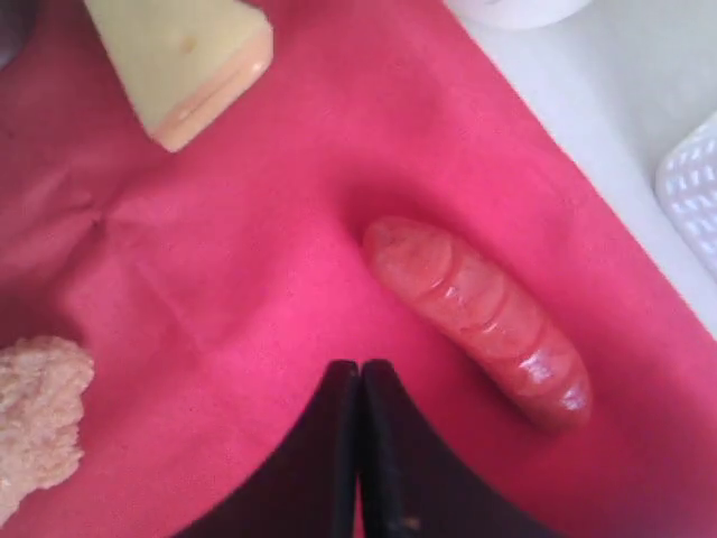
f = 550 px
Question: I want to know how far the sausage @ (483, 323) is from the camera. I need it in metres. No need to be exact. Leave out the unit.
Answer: 0.17

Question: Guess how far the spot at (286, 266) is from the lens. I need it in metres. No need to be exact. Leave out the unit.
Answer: 0.19

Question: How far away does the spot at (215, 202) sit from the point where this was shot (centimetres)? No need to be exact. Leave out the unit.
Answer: 19

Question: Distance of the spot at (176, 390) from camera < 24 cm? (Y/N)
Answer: Y

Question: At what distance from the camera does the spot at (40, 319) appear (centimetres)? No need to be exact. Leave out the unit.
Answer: 18

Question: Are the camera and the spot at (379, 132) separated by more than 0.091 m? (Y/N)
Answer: Y

